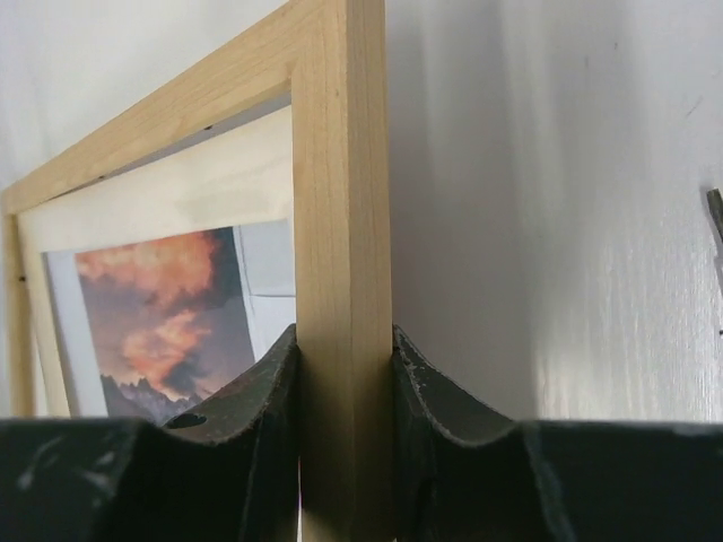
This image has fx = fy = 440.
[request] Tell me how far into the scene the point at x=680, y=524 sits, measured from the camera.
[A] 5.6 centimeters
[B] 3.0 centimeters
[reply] B
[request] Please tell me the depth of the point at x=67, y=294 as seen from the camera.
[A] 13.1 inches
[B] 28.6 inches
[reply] A
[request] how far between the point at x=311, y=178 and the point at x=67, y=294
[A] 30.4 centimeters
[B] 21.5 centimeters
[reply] A
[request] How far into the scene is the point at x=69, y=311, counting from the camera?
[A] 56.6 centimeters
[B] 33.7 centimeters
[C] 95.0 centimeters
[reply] B
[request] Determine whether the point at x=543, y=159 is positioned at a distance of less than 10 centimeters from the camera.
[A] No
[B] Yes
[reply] A
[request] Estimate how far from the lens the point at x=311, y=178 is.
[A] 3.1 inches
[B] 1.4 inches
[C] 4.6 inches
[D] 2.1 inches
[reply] C
